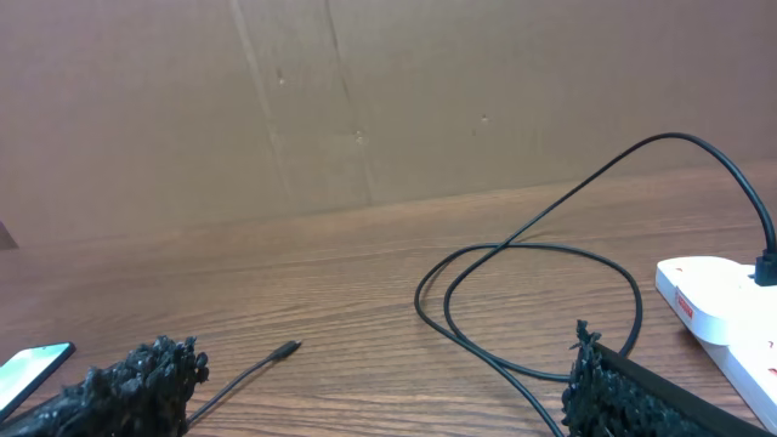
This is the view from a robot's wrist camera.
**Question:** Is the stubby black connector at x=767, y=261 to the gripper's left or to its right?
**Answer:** Right.

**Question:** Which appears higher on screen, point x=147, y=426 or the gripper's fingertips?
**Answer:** The gripper's fingertips.

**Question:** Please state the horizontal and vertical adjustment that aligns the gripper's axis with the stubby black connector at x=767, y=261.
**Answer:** 26.2 cm to the right, then 6.8 cm down.

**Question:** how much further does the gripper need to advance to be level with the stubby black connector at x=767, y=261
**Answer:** 16.2 cm.

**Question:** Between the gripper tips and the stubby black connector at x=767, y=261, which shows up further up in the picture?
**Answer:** The stubby black connector at x=767, y=261.

